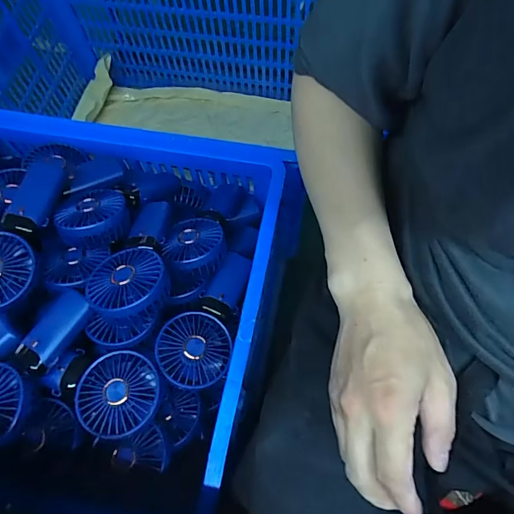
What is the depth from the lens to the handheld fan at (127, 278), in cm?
50.0
